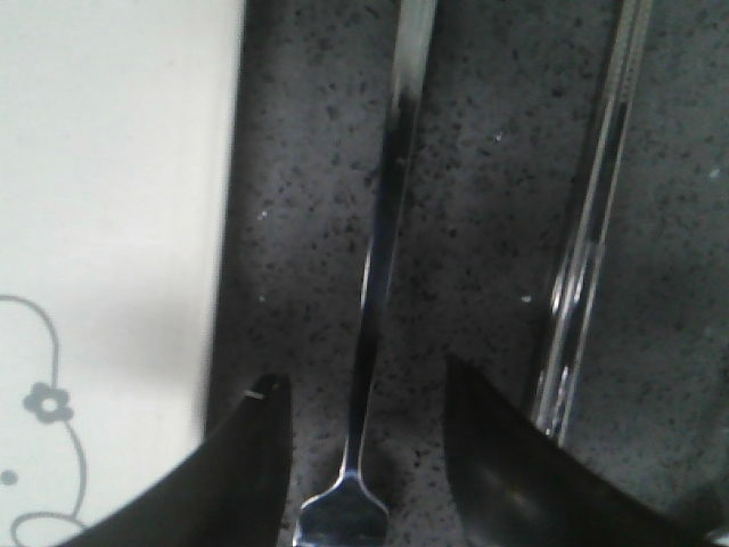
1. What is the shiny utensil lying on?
The shiny utensil is lying on a dark speckled surface.
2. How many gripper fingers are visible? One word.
Two
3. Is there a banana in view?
No, there isn't.
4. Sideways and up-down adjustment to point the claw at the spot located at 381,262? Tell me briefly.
Shift it 0.2 cm right and 1.9 cm up.
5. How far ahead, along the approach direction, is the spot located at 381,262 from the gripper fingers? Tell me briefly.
3.8 cm.
